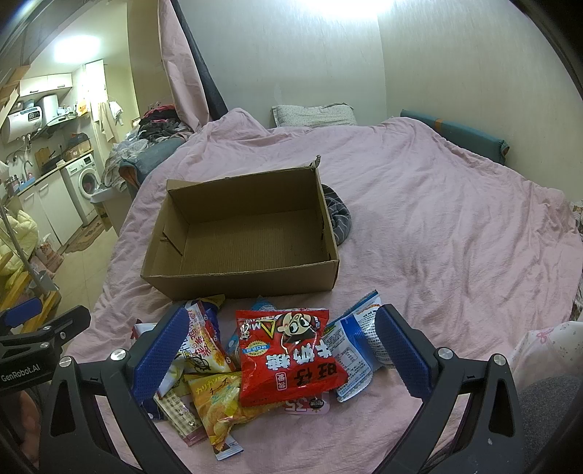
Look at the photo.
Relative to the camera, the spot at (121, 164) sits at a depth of 0.503 metres.
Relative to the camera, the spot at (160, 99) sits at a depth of 1.177 metres.
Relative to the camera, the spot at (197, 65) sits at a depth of 0.966 metres.
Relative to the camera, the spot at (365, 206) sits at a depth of 0.502 metres.
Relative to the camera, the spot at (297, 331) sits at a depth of 0.214 metres.
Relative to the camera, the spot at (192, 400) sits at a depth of 0.185 metres.
